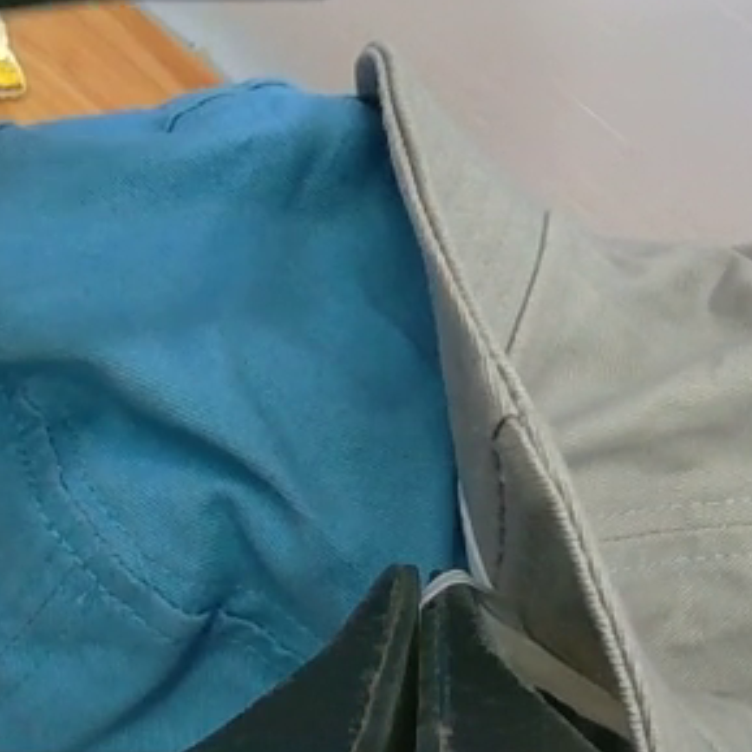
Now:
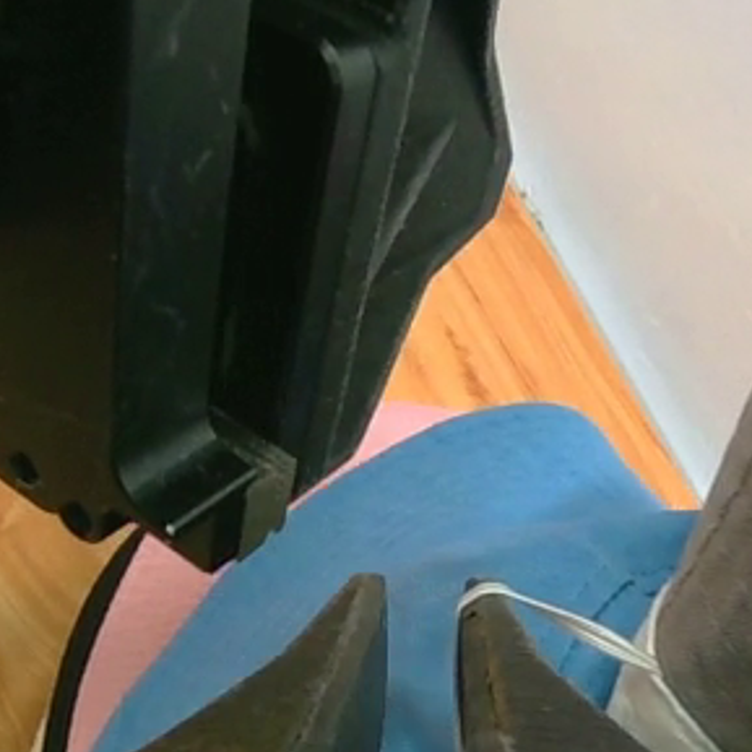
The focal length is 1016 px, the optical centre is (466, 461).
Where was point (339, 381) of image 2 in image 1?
moved
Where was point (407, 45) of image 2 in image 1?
out of view
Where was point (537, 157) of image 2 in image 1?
[246, 52]
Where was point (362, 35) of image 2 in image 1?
moved
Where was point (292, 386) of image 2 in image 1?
moved
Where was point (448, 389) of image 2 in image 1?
hidden
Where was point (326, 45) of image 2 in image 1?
out of view
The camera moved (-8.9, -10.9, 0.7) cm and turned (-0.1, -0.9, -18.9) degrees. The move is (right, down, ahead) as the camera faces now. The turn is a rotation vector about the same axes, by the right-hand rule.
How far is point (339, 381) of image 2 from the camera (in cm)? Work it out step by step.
In image 1: it moved, so can't triangulate
Depth ~ 10.2 cm
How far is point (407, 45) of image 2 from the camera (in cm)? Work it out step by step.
In image 1: out of view, so can't triangulate
Depth ~ 8.1 cm
